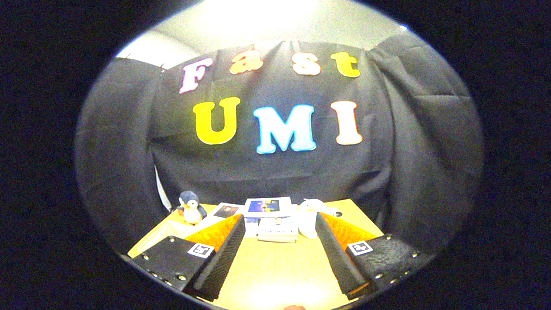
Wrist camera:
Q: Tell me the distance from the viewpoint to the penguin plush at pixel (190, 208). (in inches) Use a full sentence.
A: The distance between the lens and the penguin plush at pixel (190, 208) is 22.2 inches.
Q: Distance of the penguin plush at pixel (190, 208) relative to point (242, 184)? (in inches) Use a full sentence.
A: A straight line from point (242, 184) to the penguin plush at pixel (190, 208) would be 16.9 inches long.
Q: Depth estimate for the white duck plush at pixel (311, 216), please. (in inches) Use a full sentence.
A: From the viewpoint of this photo, the white duck plush at pixel (311, 216) is 21.3 inches away.
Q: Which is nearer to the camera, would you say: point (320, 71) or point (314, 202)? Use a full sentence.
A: Of point (320, 71) and point (314, 202), the one in front from the camera's view is point (314, 202).
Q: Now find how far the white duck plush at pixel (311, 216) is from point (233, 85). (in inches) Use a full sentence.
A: Measured in 3D, the distance from point (233, 85) to the white duck plush at pixel (311, 216) is 39.5 inches.
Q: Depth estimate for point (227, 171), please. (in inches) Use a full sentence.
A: In this image, the depth of point (227, 171) is roughly 36.4 inches.
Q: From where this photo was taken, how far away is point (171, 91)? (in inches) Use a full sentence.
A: From the look of it, point (171, 91) is 30.3 inches from the camera.
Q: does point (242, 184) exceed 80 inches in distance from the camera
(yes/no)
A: no
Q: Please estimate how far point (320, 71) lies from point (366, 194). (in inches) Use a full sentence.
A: The distance of point (320, 71) from point (366, 194) is about 41.4 inches.
